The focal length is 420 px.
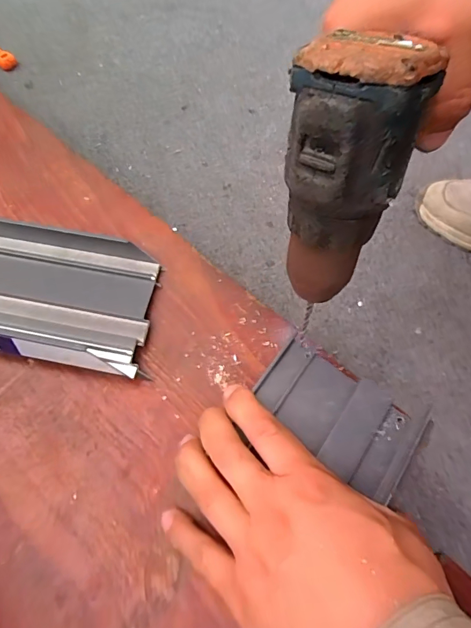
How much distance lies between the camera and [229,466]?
0.250 metres

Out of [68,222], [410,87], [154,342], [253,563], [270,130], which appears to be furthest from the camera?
[270,130]

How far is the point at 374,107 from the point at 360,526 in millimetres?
190

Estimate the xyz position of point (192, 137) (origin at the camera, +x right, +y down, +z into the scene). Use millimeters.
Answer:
(-70, -289, 649)

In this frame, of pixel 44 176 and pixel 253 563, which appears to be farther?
pixel 44 176

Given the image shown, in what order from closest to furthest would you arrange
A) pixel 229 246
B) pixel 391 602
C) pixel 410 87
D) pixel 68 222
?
pixel 410 87
pixel 391 602
pixel 68 222
pixel 229 246

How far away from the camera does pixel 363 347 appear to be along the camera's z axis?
1.727 feet

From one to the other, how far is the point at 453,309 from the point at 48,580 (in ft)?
1.660

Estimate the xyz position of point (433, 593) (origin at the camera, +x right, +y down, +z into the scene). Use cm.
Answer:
(8.1, 11.4, 20.4)

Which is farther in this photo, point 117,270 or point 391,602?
point 117,270

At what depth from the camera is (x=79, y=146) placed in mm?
612

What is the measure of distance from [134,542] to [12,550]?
76 mm

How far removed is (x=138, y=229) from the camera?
0.374 meters

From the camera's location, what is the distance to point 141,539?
281 millimetres

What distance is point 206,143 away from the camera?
646mm

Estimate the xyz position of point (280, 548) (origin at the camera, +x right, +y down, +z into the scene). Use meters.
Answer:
(0.020, 0.111, 0.224)

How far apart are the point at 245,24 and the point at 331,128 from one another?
0.804 m

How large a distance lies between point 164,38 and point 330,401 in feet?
2.536

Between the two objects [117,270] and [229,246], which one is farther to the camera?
[229,246]

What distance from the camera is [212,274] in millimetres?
364

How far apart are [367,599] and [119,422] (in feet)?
0.588

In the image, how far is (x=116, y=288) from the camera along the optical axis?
1.108 ft

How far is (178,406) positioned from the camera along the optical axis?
316 millimetres
